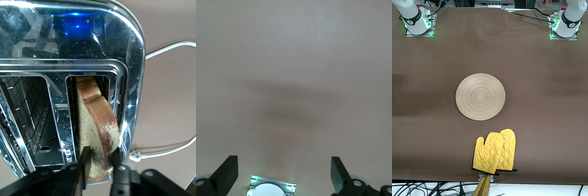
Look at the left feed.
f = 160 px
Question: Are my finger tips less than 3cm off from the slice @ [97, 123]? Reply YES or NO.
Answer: NO

